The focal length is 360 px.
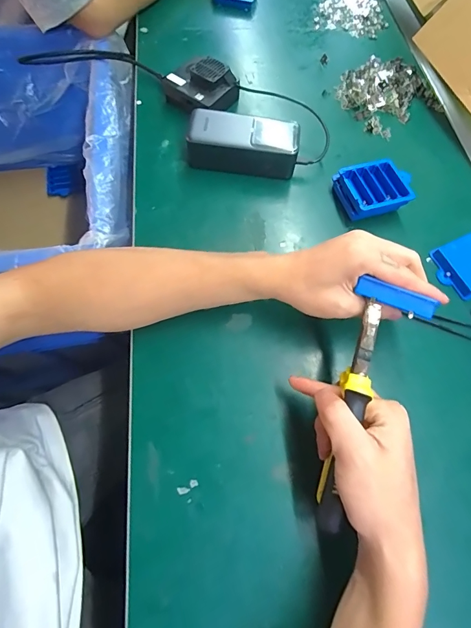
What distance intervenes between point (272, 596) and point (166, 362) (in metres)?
0.191

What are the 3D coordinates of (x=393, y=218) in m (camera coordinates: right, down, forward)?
(0.190, -0.118, 0.402)

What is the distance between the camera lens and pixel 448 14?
37.8 cm

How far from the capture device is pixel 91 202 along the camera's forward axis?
39.5 centimetres

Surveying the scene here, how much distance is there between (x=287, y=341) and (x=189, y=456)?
0.132 metres

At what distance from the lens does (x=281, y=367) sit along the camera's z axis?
14.50 inches

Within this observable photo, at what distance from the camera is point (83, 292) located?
1.049ft

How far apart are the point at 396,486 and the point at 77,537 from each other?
0.358 metres

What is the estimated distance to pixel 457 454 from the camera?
342 millimetres

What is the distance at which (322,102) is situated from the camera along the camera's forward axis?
0.460 metres

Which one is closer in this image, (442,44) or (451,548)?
(451,548)

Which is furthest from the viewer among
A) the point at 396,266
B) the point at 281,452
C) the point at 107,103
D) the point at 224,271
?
the point at 107,103

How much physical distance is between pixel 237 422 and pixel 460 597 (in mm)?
215

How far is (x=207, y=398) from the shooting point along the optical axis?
0.356 meters

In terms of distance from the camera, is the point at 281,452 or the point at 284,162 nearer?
the point at 281,452

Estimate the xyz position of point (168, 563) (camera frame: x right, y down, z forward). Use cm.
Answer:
(-4.6, 17.7, 32.4)

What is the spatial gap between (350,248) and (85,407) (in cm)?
42.9

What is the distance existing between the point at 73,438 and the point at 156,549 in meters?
0.240

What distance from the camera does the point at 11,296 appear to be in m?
0.309

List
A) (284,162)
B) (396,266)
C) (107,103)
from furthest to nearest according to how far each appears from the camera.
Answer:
1. (107,103)
2. (284,162)
3. (396,266)

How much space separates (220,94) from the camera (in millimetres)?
421

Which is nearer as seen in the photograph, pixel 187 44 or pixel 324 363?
pixel 324 363

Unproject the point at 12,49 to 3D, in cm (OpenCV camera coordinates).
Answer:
(-33.1, -40.0, 50.0)
